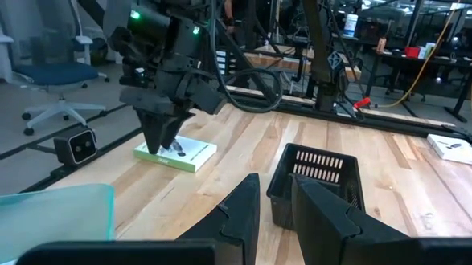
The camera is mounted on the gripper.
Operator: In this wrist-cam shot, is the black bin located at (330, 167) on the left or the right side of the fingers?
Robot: Right
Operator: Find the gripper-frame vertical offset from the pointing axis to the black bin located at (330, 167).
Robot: Down 131mm
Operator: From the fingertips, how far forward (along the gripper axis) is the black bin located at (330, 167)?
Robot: 285mm
